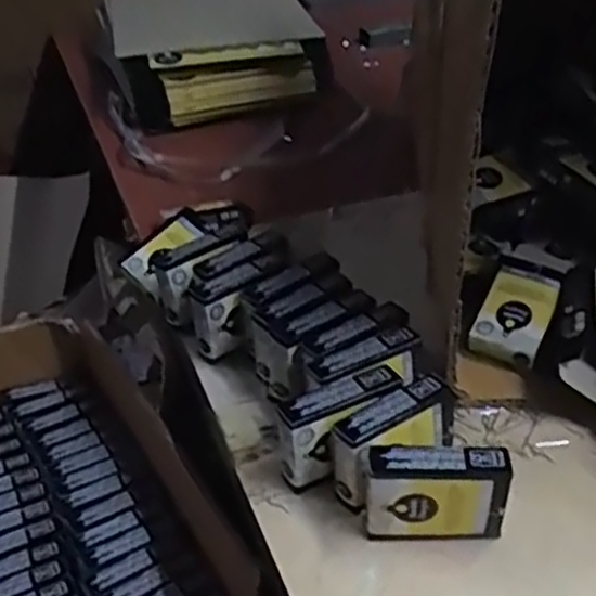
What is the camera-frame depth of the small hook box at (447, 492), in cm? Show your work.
Edges: (366, 492), (509, 492)
True span across the view ≈ 7.5 cm
Span in pixels = 509 - 366 = 143 px
Focal length ≈ 780 px
Depth = focal length · true span / span in pixels = 780 · 7.5 / 143 = 40.9 cm
